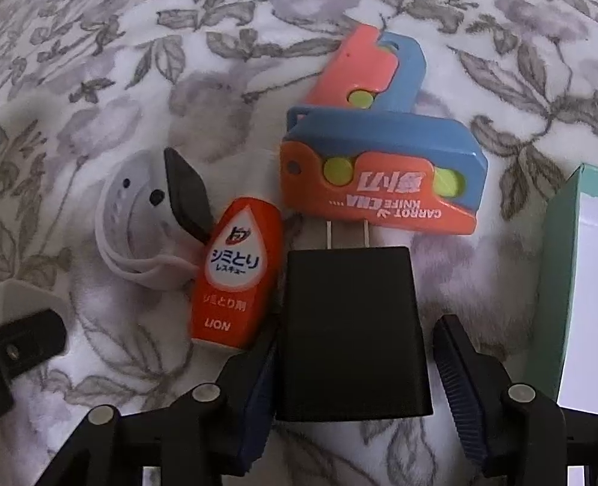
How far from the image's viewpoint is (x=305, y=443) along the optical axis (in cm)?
11.3

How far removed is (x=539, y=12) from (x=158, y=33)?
26.2cm

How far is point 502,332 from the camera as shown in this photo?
0.114m

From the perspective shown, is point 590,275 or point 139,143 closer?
point 590,275

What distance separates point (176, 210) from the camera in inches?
4.71

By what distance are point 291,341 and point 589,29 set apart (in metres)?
0.272

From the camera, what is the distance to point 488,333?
0.115 metres

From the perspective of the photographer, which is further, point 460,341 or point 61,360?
point 61,360

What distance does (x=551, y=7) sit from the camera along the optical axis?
0.176 m

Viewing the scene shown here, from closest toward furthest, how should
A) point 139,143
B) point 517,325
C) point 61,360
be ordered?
point 517,325, point 61,360, point 139,143

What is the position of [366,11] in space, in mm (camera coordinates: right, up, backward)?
(36, 138, -188)

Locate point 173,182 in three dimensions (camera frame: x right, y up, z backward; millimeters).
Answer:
(-44, 20, -123)

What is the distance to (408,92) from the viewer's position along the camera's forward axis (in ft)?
0.470

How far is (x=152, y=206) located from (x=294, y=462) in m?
0.098

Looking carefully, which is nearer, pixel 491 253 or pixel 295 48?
pixel 491 253

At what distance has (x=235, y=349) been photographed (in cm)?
11.3

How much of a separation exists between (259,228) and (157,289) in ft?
0.163

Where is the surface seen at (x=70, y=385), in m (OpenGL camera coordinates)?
(-0.104, -0.063, -0.132)

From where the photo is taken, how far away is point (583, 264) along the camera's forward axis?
0.374 ft

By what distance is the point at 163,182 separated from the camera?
122mm

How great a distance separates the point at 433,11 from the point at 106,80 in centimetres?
21.3

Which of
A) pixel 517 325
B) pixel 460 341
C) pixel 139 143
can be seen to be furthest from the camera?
pixel 139 143

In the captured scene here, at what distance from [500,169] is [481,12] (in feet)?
0.400
